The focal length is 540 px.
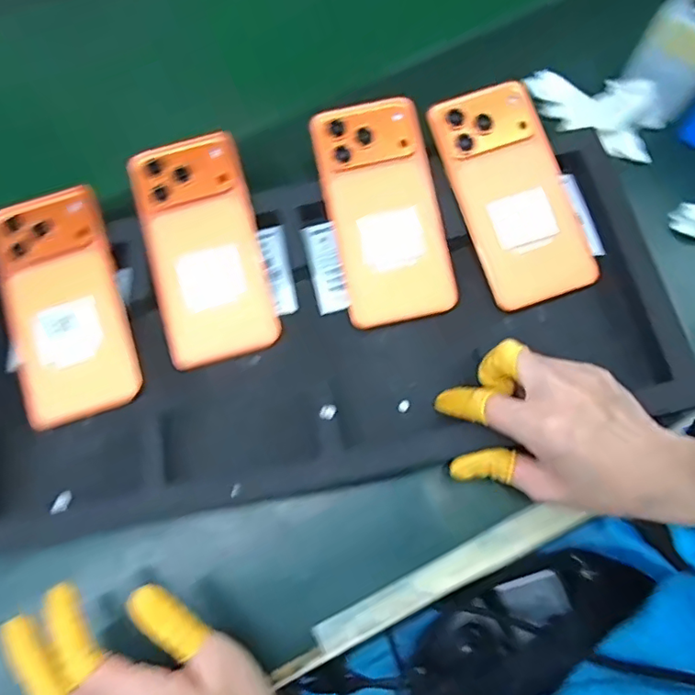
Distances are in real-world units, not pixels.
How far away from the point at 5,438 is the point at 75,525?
7.5cm

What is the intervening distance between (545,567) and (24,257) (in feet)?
1.46

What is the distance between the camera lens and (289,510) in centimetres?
36.6

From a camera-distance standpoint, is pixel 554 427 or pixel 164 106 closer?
pixel 554 427

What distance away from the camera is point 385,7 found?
2.318ft

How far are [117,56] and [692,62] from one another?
70.0 cm

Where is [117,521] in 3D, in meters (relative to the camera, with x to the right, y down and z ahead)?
(-0.156, 0.118, 0.371)

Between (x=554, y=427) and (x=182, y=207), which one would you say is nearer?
(x=554, y=427)

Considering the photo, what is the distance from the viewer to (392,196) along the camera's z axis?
0.39 meters

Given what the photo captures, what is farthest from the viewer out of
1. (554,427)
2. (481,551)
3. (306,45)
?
(306,45)

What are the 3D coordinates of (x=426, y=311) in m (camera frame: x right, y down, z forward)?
(0.056, -0.026, 0.384)

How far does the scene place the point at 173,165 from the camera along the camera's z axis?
0.39m

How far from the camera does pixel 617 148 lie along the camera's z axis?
42.4cm

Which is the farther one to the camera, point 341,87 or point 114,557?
point 341,87

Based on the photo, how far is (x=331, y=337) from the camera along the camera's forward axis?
15.35 inches

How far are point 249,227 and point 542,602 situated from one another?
348 millimetres

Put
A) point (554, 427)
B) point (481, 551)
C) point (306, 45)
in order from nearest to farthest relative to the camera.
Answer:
point (554, 427)
point (481, 551)
point (306, 45)

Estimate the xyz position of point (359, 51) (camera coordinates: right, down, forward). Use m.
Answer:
(0.017, -0.418, 0.752)

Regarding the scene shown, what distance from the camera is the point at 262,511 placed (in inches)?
14.36

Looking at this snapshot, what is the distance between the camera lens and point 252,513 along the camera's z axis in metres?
0.36

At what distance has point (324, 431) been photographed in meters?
0.35

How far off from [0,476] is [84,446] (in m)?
0.05

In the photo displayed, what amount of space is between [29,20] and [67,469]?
0.62 m
